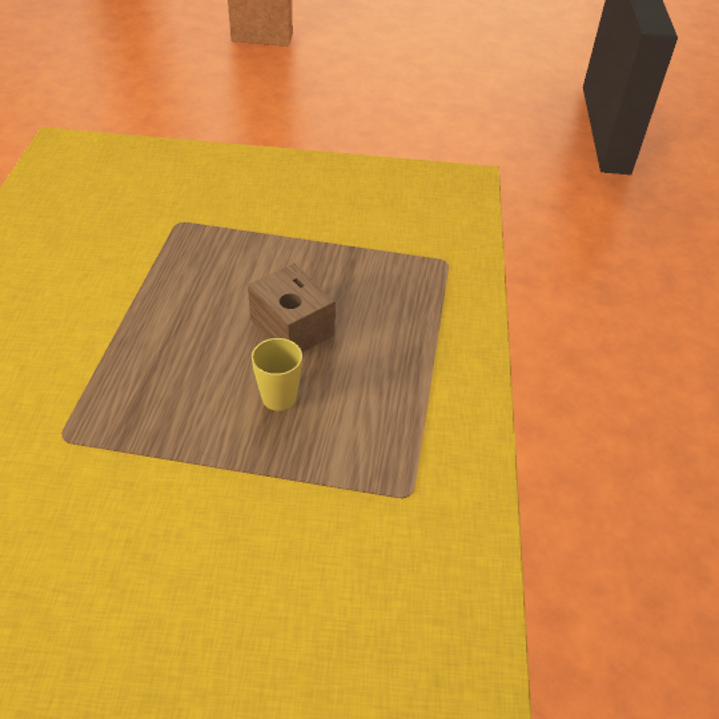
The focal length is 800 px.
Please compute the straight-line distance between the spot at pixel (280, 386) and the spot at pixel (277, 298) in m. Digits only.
0.130
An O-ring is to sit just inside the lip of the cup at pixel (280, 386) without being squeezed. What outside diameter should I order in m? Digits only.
0.051
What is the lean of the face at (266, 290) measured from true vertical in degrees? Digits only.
89
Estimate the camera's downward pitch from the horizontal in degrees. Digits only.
47
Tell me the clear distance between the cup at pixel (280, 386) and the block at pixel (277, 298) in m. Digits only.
0.035
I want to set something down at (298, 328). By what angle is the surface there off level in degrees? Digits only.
89
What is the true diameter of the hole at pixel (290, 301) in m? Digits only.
0.027
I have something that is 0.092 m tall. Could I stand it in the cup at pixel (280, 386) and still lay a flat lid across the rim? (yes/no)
no
